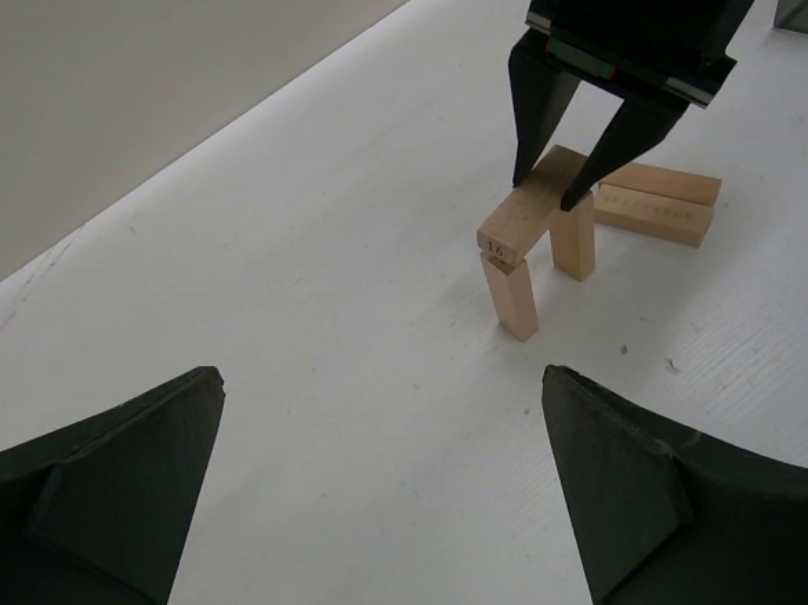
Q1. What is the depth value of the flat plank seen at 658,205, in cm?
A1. 35.9cm

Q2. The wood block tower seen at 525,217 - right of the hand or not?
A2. Yes

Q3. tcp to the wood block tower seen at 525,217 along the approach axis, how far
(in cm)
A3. 13.9cm

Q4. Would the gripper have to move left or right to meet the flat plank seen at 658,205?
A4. Right

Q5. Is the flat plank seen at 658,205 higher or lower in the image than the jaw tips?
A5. Higher

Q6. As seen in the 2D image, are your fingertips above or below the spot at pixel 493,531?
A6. Above

